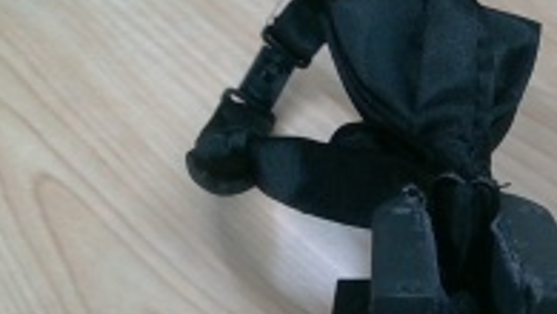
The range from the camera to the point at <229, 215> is 168 mm.
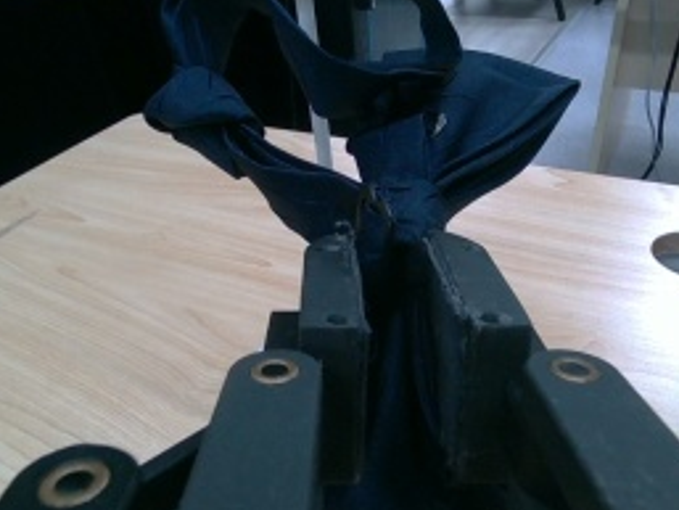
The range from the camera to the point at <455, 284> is 84 mm.
